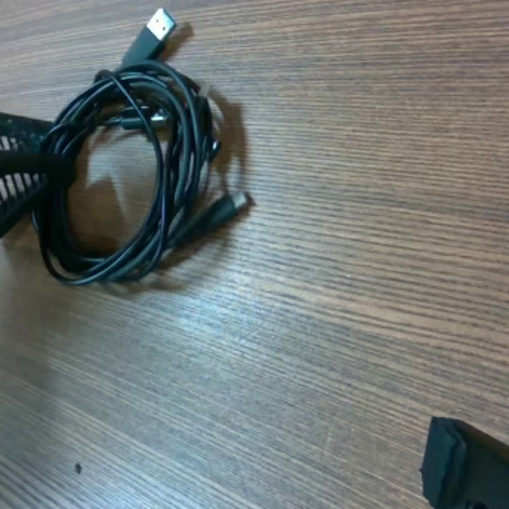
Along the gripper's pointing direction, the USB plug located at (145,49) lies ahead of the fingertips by 224 millimetres.
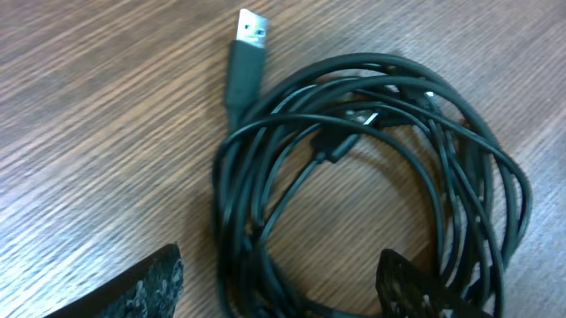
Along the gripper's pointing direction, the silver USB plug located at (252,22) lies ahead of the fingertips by 56 millimetres.
